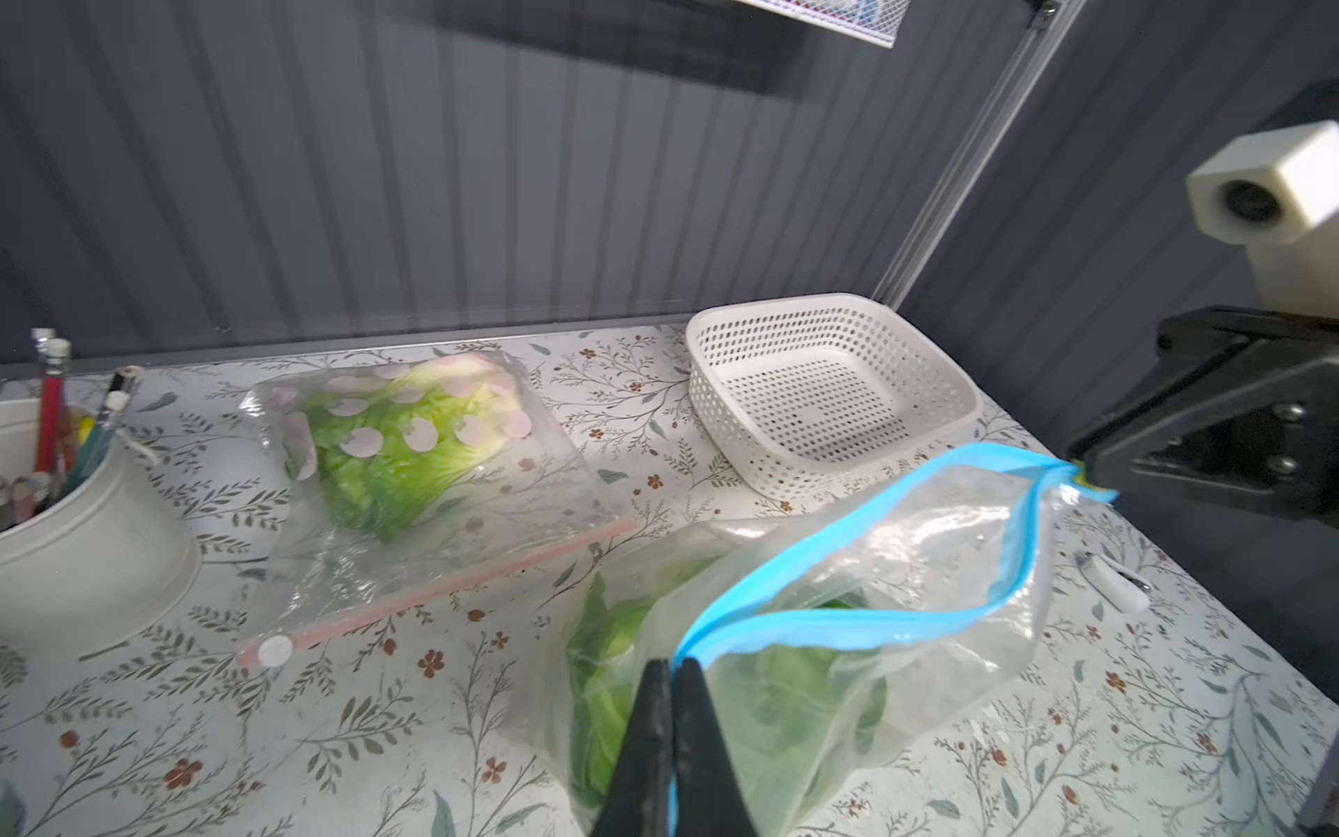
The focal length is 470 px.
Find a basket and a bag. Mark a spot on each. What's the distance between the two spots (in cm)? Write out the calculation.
Basket: pixel (820, 388), depth ≈ 63.9 cm
Bag: pixel (462, 428), depth ≈ 37.3 cm
Difference in the image plane ≈ 37.3 cm
Depth difference = 63.9 - 37.3 = 26.6 cm
Straight-line distance = √(difference in the image plane² + depth difference²) = √(37.3² + 26.6²) = 45.8 cm
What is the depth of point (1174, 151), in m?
0.561
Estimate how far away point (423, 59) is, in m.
0.401
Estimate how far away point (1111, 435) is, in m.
0.192
